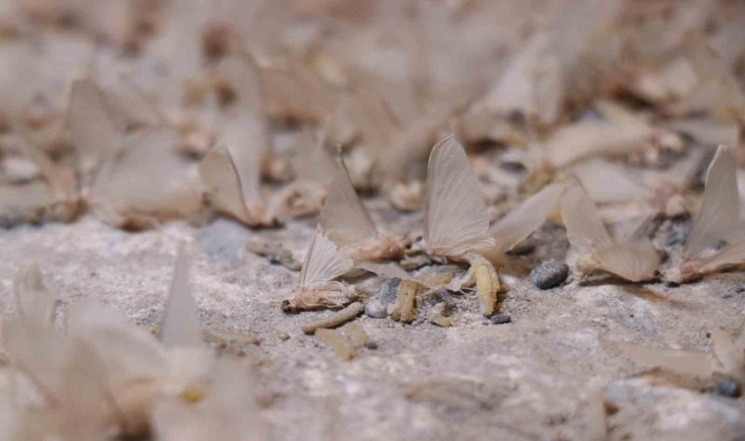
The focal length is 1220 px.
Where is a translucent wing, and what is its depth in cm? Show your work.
Position in the image: (245, 124)
Endpoints: (239, 58), (253, 201)
Span in the image = sqrt((253 - 239)^2 + (201 - 58)^2) = 144 px
Real span ≈ 2.0 cm
Depth = focal length * real span / span in the image = 1220 * 2.0 / 144 = 16.9 cm
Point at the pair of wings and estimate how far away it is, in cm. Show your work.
Position in the image: (470, 208)
Endpoints: (426, 188), (532, 231)
Span in the image = sqrt((532 - 426)^2 + (231 - 188)^2) = 114 px
Real span ≈ 1.3 cm
Depth = focal length * real span / span in the image = 1220 * 1.3 / 114 = 13.9 cm
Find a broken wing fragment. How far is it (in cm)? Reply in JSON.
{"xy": [180, 308], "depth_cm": 11.6}
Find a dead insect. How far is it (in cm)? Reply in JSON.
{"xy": [356, 224], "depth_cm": 13.6}
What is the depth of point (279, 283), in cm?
13.8
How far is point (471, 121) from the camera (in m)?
0.172
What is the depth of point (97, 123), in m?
0.161
